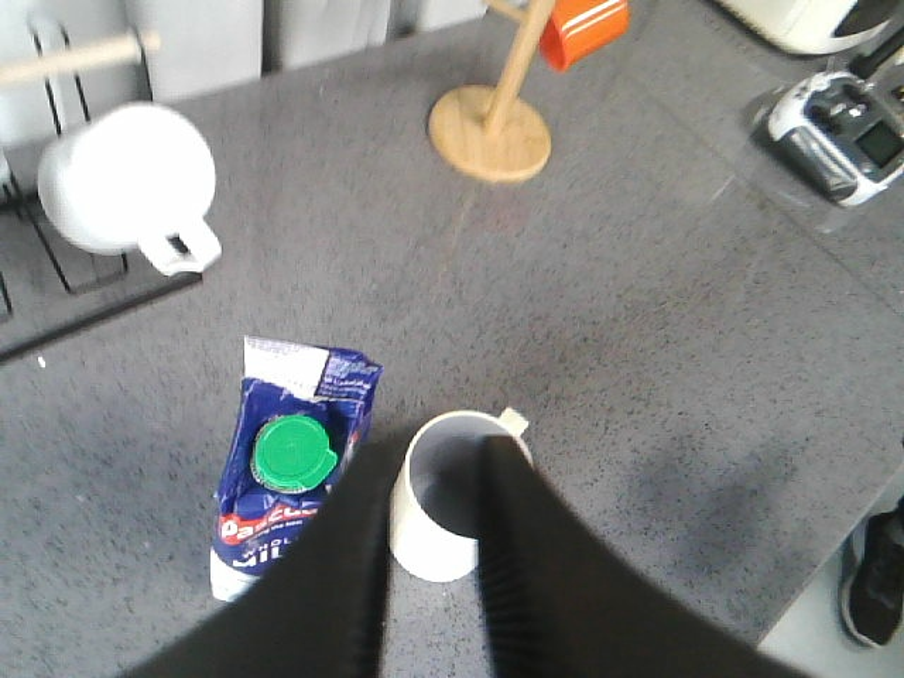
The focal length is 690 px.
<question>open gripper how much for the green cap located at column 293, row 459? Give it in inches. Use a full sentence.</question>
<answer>The real width of the green cap located at column 293, row 459 is roughly 1.4in.</answer>
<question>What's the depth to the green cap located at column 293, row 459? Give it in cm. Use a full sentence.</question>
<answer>The camera sees the green cap located at column 293, row 459 at a depth of 30.2cm.</answer>
